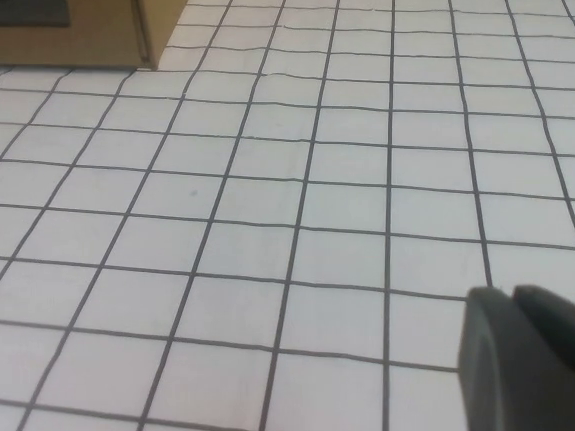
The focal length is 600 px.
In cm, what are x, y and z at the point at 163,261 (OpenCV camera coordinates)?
(-6.3, 2.4, 30.7)

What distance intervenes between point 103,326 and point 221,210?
0.092 metres

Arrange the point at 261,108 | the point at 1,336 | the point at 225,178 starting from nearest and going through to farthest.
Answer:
the point at 1,336, the point at 225,178, the point at 261,108

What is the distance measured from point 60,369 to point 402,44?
0.348 meters

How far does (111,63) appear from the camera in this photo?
1.471ft

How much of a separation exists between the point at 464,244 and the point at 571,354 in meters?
0.232

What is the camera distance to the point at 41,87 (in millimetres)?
441

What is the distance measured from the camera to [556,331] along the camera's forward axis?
0.302 feet

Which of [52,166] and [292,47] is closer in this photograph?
[52,166]

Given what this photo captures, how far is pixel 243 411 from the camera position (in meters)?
0.244

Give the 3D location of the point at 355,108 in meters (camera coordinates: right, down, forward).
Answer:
(0.046, -0.072, 0.409)

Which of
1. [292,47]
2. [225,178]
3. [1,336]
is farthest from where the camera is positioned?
[292,47]

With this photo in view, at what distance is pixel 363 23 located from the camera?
50.5 centimetres

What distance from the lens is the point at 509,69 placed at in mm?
441

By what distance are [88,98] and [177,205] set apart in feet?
0.463

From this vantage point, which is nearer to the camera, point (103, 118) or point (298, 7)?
point (103, 118)

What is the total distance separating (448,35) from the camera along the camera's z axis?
484 mm

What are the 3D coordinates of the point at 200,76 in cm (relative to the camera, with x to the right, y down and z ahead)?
(-6.4, -10.3, 44.7)

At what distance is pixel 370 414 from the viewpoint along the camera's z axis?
9.52 inches

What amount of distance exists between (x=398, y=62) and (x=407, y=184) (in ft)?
0.475

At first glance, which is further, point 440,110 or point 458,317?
point 440,110

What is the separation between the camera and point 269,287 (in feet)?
0.957

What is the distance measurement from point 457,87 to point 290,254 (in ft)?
0.650
